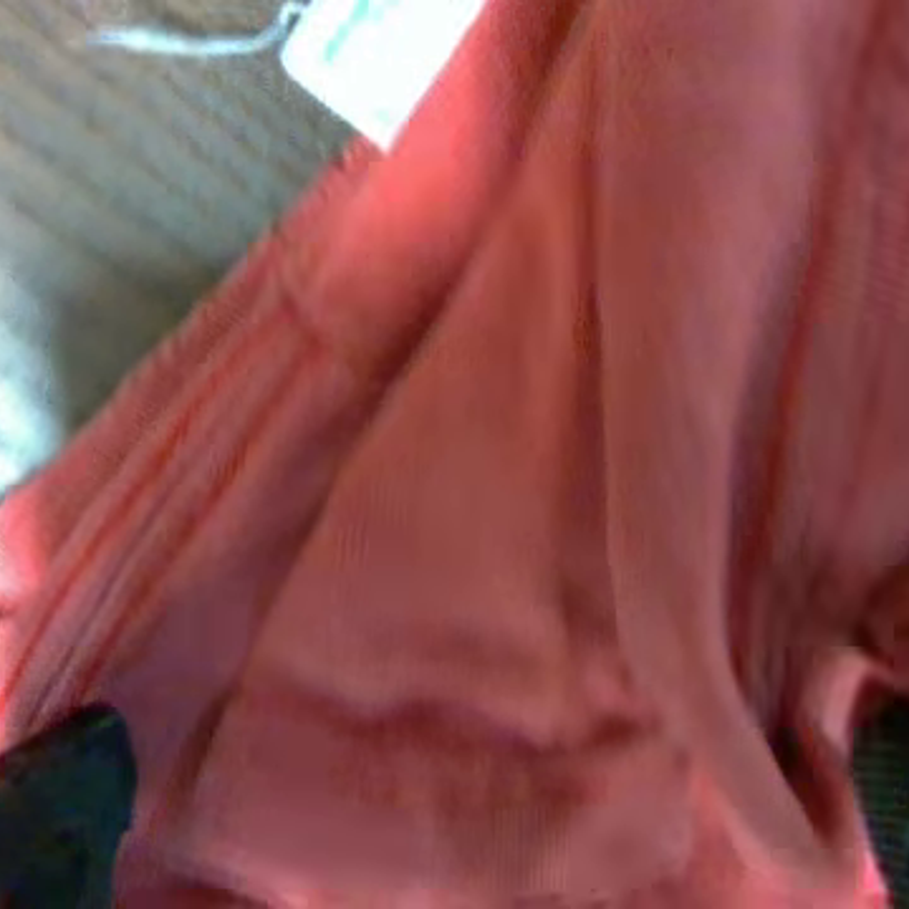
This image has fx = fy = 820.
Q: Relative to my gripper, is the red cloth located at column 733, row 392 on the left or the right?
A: Right.
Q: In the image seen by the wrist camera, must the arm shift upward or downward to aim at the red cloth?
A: Up.
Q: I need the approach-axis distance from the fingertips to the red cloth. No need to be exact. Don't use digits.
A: Seven millimetres.
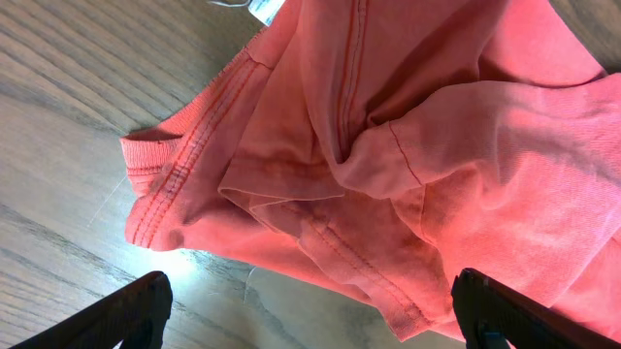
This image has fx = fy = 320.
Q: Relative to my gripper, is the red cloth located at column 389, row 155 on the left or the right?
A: Right.
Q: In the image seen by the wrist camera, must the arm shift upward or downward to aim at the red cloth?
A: Up.
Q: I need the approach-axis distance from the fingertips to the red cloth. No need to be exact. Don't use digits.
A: Sixty-five millimetres.
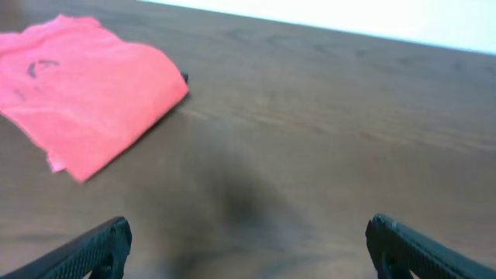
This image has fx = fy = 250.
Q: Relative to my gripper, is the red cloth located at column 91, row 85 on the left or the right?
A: Left.
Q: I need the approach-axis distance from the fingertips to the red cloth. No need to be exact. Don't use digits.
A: Two hundred thirty-eight millimetres.
